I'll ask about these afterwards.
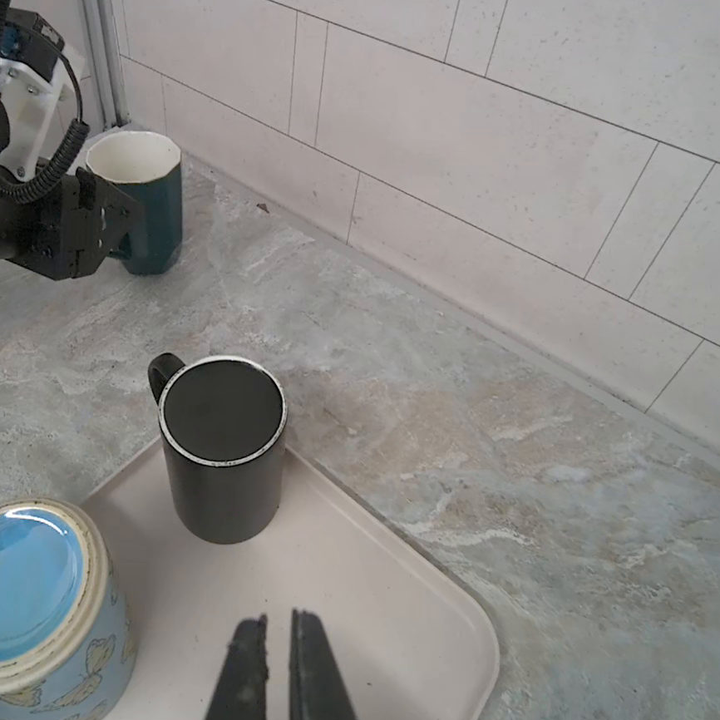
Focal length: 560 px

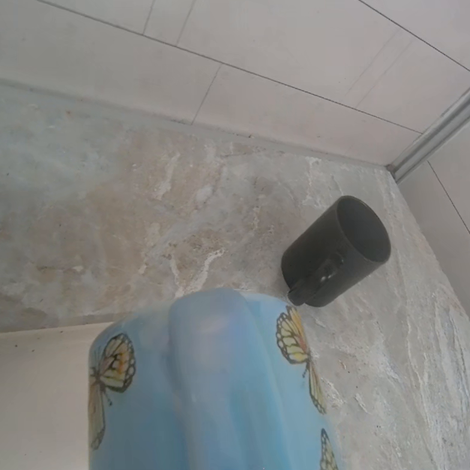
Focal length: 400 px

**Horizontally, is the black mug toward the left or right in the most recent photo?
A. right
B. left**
A.

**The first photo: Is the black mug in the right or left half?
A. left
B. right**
A.

